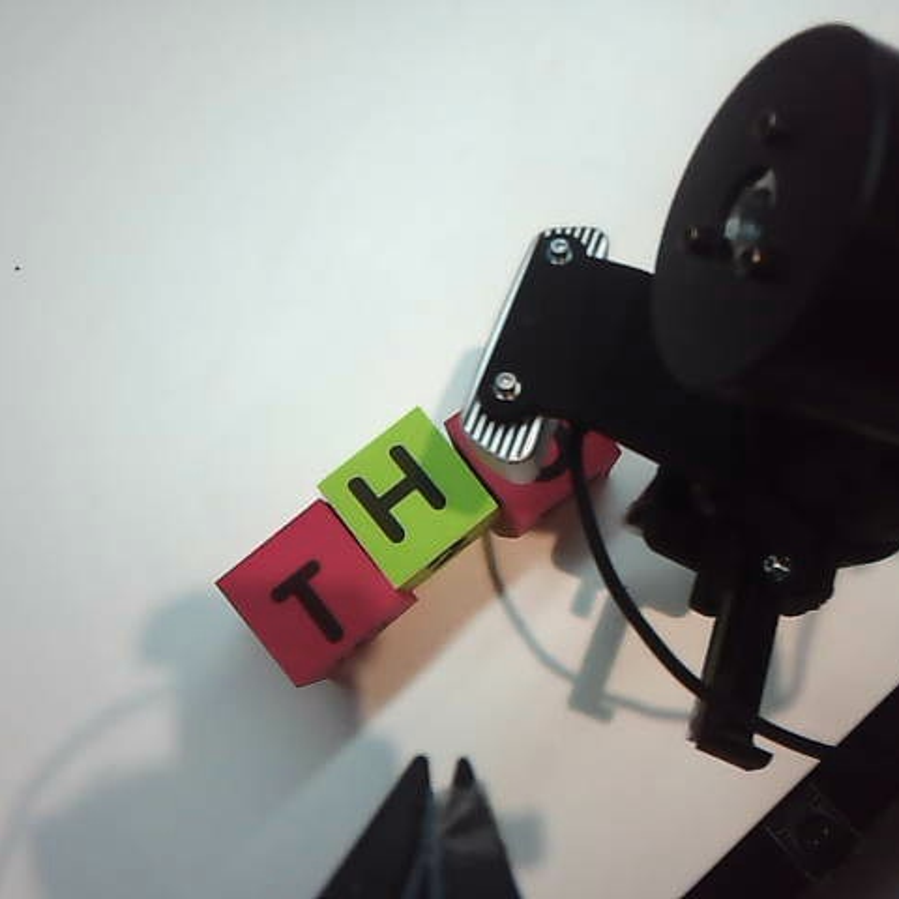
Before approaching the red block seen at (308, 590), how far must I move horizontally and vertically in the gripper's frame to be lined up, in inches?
3 left and 5 down

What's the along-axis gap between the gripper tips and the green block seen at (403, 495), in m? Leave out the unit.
0.21

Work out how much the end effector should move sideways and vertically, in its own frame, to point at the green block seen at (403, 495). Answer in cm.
4 left and 9 down

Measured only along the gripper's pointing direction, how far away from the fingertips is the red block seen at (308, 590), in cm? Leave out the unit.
19

